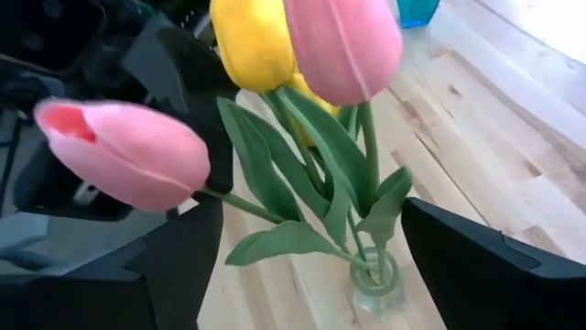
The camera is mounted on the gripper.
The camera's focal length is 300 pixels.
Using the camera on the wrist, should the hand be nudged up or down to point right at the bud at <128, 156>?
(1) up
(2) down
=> 1
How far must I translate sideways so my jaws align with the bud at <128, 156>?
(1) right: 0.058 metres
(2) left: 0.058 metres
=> 2
